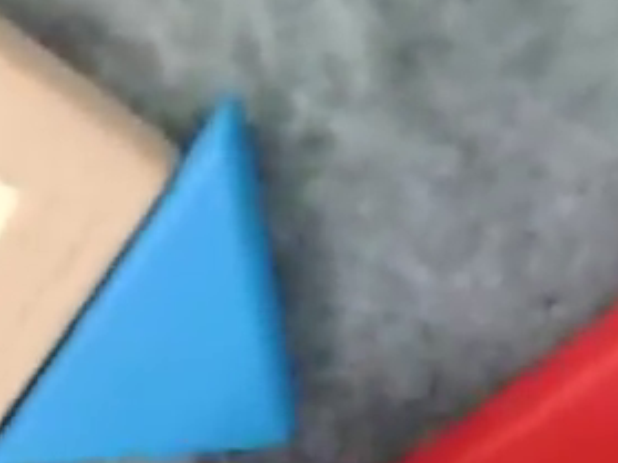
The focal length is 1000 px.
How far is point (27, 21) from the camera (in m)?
0.095
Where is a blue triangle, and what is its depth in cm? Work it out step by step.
Location: (165, 353)
Endpoints: (103, 284), (293, 410)
Apparent span = sqrt((293 - 103)^2 + (410 - 284)^2) = 228 px
True span ≈ 2.4 cm
Depth = focal length * true span / apparent span = 1000 * 2.4 / 228 = 10.5 cm
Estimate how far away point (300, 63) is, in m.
0.094
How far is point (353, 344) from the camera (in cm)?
10.7
